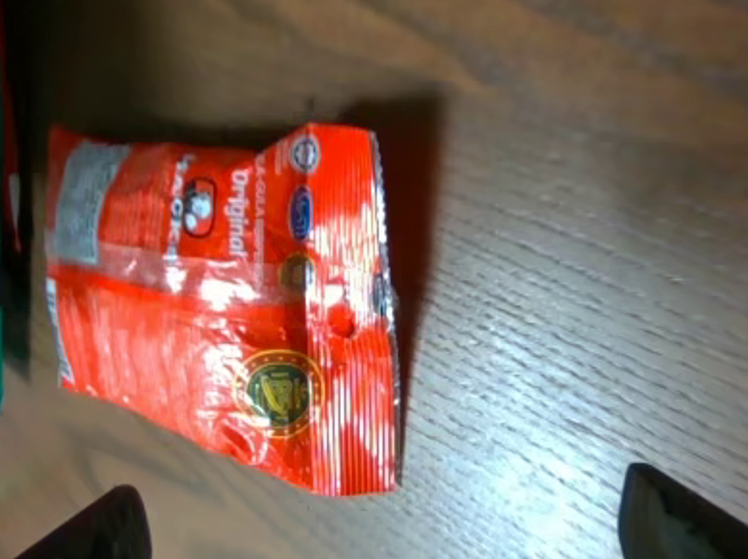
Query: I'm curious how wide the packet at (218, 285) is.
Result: about 9.5 cm
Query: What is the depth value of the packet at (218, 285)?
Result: about 18.4 cm
